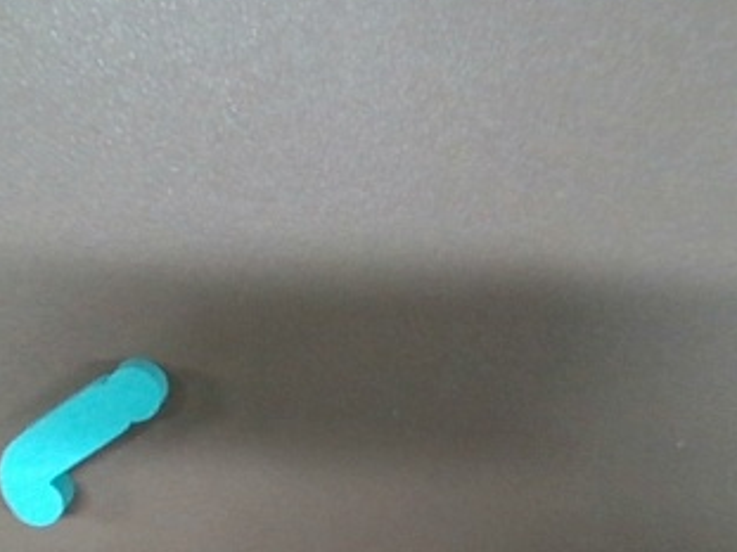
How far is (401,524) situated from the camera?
15.8 centimetres

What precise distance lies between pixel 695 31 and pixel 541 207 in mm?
36

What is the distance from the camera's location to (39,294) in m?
0.15

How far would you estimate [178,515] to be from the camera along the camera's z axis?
0.508 feet

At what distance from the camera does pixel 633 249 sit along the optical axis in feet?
0.51

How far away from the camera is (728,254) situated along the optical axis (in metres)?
0.16

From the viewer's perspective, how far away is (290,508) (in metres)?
0.16

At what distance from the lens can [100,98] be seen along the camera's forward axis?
0.15 m

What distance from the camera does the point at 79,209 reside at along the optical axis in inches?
5.82

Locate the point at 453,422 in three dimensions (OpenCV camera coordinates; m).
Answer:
(0.014, 0.025, 0.156)

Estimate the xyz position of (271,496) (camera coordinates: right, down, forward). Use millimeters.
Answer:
(-17, 38, 156)

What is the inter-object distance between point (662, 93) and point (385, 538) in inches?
3.42

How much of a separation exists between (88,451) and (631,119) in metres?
0.10

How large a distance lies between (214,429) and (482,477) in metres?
0.05

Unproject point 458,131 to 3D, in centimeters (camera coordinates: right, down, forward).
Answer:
(1.4, -2.3, 15.1)

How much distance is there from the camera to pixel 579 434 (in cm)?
15.8

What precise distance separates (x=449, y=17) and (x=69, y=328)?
79mm

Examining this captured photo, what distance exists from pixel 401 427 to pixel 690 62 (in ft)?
0.25
